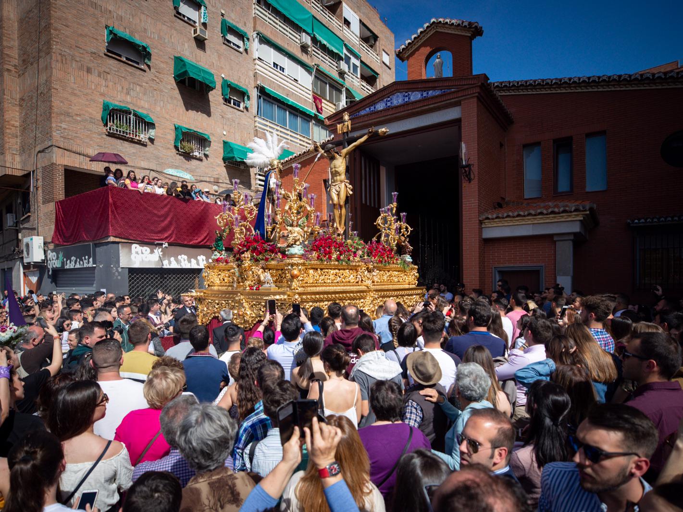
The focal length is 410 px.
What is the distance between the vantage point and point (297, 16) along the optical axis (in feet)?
90.3

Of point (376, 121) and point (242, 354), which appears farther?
point (376, 121)

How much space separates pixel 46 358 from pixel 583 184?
16087 mm

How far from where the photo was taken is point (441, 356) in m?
4.21

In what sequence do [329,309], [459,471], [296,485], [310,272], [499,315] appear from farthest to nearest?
[310,272], [329,309], [499,315], [296,485], [459,471]

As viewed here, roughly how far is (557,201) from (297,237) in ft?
34.3

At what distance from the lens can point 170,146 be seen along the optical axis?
809 inches

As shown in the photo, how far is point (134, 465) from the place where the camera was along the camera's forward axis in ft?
9.31

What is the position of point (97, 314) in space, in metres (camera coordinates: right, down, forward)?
(-3.94, 0.95, 6.61)

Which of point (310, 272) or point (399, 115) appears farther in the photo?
point (399, 115)

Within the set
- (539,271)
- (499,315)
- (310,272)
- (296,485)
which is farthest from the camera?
(539,271)

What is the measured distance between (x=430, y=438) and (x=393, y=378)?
2.12 feet

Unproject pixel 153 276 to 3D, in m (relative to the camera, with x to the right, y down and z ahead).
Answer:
(-7.08, 0.79, 15.38)

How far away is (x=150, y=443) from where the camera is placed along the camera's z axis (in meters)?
2.86

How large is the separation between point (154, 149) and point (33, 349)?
17.4 metres

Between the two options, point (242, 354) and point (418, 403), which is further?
point (242, 354)

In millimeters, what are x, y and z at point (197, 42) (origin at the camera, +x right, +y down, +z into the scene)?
(-7820, -11622, 22301)

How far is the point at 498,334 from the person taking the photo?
5438mm

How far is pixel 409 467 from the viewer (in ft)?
6.27

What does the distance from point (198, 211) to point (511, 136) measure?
1278cm

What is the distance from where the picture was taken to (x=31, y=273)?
17.6 metres

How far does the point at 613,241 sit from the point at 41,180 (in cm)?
2162

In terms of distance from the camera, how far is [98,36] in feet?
57.6
